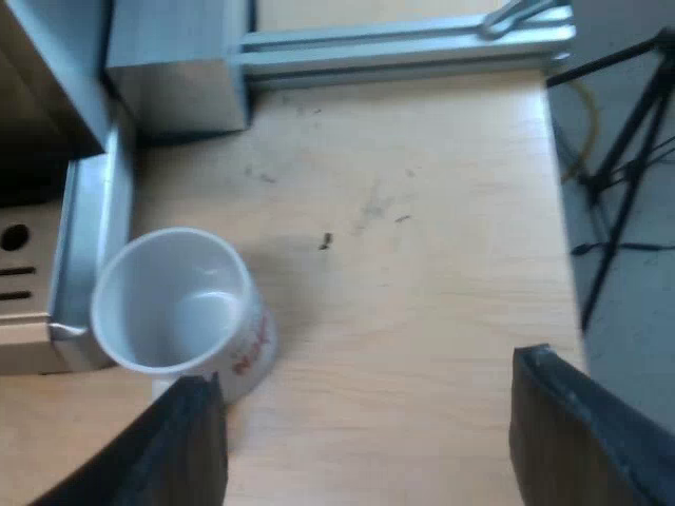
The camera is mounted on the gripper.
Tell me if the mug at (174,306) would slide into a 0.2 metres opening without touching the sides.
Yes.
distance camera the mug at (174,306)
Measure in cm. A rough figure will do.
Looks like 42 centimetres.
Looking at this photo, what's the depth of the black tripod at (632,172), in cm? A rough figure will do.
Roughly 104 centimetres from the viewpoint.
